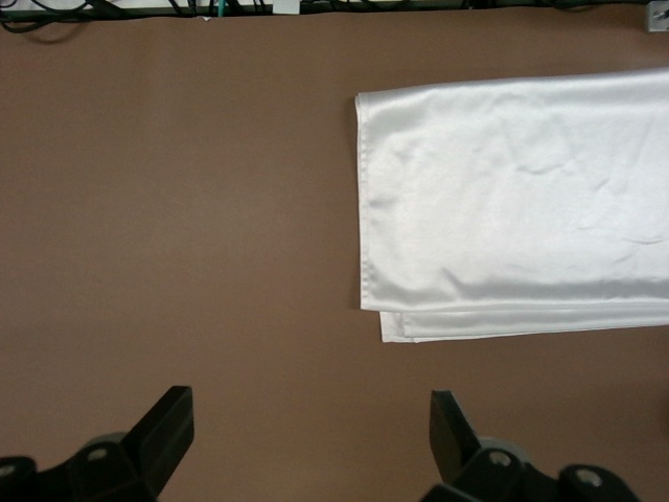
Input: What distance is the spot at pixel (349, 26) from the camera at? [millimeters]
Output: About 579mm from the camera.
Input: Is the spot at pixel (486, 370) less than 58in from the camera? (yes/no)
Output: Yes.
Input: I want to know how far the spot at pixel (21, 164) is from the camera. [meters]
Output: Estimated at 0.603m.
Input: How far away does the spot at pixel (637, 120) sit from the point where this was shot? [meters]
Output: Somewhere near 0.565m.
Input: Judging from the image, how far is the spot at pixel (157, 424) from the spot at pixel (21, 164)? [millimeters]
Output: Close to 665mm.
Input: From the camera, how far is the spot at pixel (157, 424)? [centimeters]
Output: 12.2cm from the camera.
